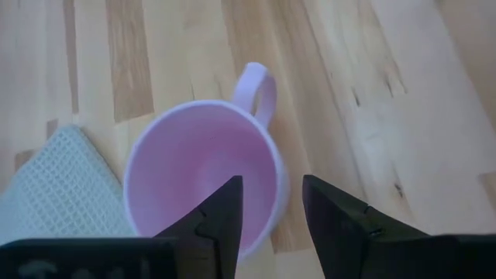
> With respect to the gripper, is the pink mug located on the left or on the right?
left
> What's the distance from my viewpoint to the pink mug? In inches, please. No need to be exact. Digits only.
6
